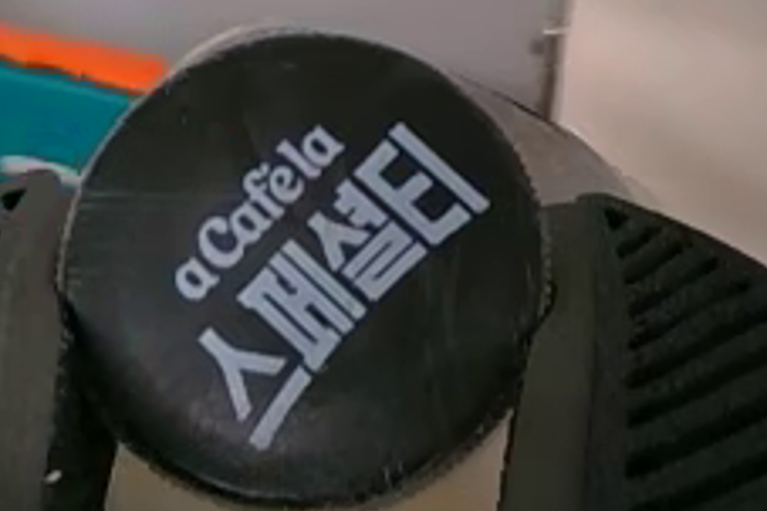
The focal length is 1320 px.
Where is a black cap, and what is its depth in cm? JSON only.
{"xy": [305, 265], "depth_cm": 10.4}
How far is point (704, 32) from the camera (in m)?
0.472
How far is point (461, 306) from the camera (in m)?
0.103
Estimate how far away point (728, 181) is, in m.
0.436
